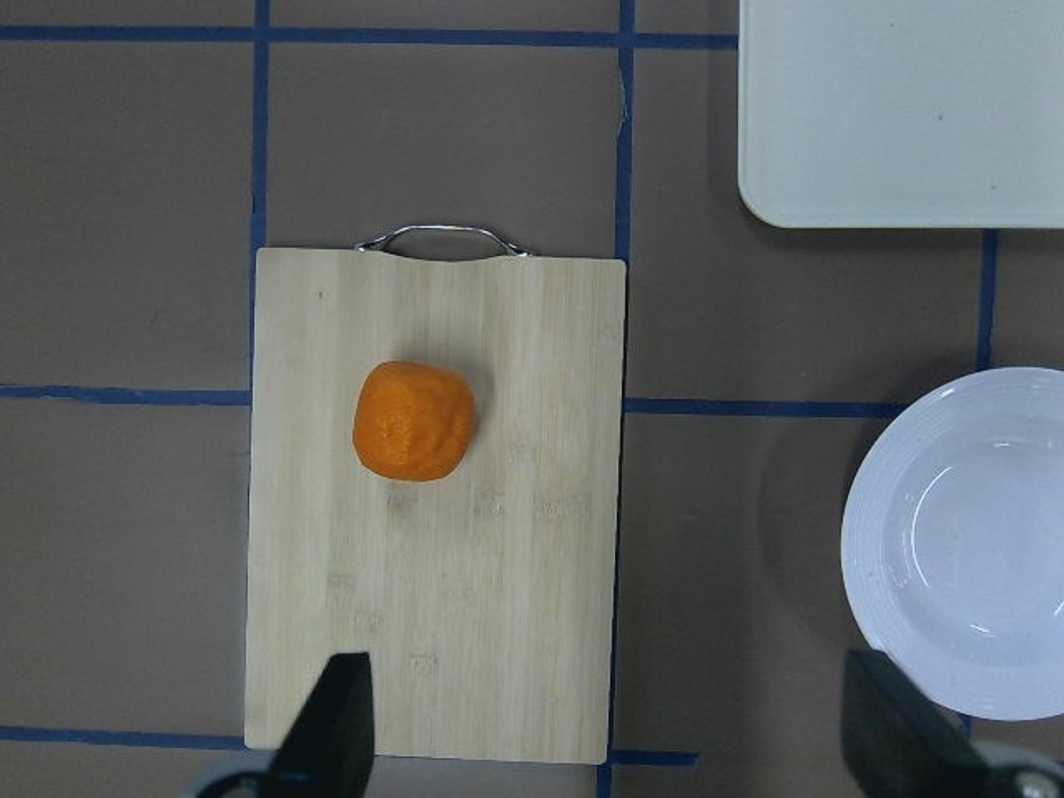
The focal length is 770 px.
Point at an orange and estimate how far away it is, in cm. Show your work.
Pixel: (414, 421)
Edges: (356, 413), (476, 433)
Span in the image = sqrt((476 - 356)^2 + (433 - 413)^2) = 122 px
Real span: about 7.2 cm
Distance from the camera = focal length * real span / span in the image = 770 * 7.2 / 122 = 45.4 cm
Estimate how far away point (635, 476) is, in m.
0.521
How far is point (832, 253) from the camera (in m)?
0.511
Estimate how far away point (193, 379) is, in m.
0.524
